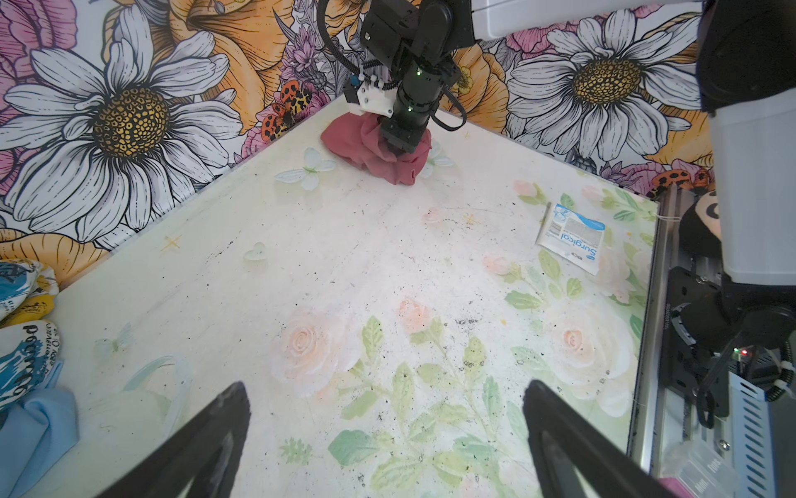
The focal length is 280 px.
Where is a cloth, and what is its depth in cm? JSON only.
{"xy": [352, 137], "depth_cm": 55.4}
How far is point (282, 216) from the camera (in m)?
0.481
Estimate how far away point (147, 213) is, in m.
0.470
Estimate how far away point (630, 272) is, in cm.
44.9
